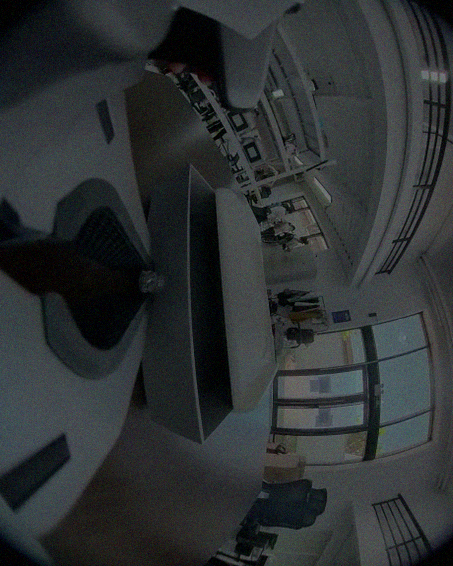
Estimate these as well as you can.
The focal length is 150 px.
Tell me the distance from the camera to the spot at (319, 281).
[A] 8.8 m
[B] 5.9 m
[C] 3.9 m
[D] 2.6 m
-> [C]
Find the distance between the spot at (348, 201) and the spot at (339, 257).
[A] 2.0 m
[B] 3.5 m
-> [A]
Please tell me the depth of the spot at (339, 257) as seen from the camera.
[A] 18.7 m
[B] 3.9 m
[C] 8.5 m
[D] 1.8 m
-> [B]
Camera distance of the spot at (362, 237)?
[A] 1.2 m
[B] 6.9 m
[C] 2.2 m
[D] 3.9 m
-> [C]
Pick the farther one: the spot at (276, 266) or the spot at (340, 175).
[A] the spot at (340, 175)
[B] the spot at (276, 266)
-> [B]
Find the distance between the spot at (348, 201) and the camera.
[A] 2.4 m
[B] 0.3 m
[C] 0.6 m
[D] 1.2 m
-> [A]
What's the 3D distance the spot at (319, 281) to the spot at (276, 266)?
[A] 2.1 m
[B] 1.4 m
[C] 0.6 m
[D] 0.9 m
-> [B]
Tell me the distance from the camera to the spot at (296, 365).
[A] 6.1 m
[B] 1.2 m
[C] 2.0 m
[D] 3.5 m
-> [D]
